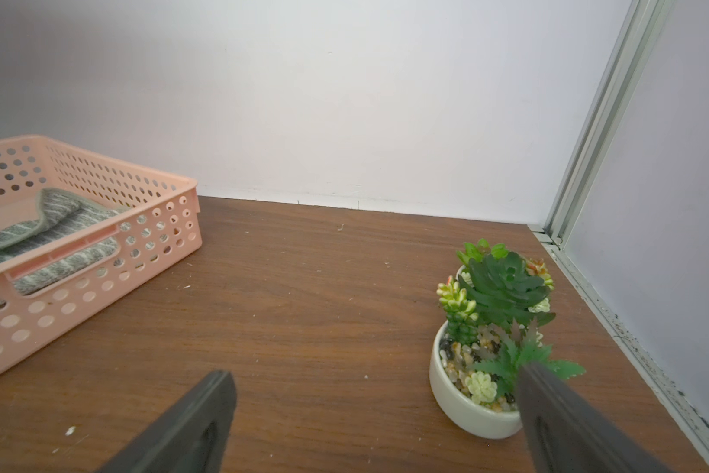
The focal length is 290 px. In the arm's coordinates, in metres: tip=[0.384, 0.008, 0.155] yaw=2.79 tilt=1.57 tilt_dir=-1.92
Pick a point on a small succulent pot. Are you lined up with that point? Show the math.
Small succulent pot: at (471, 404)
Going straight down, the gripper lands: below the image
Offset right in the image ≈ 0.074 m
Offset up in the image ≈ 0.060 m
Image right, in the arm's axes = (cos(yaw), sin(yaw)) = (cos(2.79), sin(2.79)) = (-0.939, 0.344)
Image up, in the arm's axes = (-sin(yaw), cos(yaw)) = (-0.344, -0.939)
Move = offset right × image right + offset up × image up = 0.074 × (-0.939, 0.344) + 0.060 × (-0.344, -0.939) = (-0.090, -0.031) m
New position = tip + move = (0.384, 0.008) + (-0.090, -0.031) = (0.294, -0.023) m
Length of the move = √((-0.090)² + (-0.031)²) = 0.095 m
Lined up (within 0.02 m)? 0.095 ≥ 0.02, so no
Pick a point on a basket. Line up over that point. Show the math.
Basket: at (71, 306)
Going straight down, the gripper lands: below the image
Offset right in the image ≈ -0.251 m
Offset up in the image ≈ 0.126 m
Image right, in the arm's axes = (cos(yaw), sin(yaw)) = (cos(2.79), sin(2.79)) = (-0.939, 0.344)
Image up, in the arm's axes = (-sin(yaw), cos(yaw)) = (-0.344, -0.939)
Move = offset right × image right + offset up × image up = -0.251 × (-0.939, 0.344) + 0.126 × (-0.344, -0.939) = (0.192, -0.205) m
New position = tip + move = (0.384, 0.008) + (0.192, -0.205) = (0.576, -0.197) m
Length of the move = √(0.192² + (-0.205)²) = 0.281 m
Lined up before moving (within 0.02 m)? 0.281 ≥ 0.02, so no
